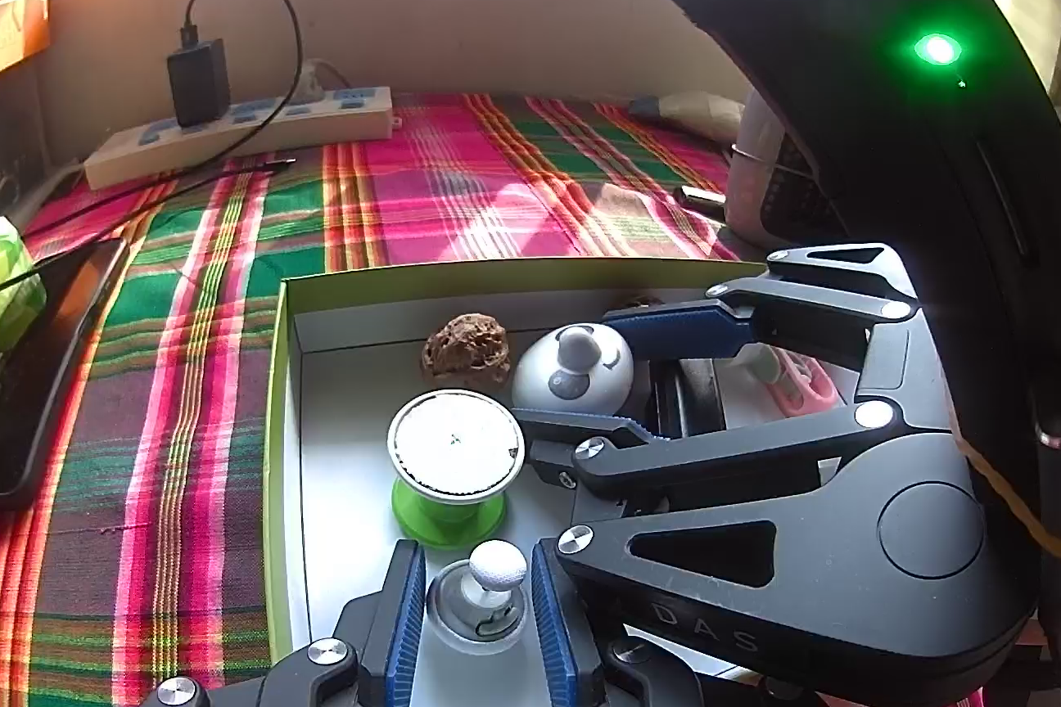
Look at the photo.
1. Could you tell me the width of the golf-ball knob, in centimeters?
1.3 centimetres
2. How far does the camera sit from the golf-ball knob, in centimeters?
10.5 centimetres
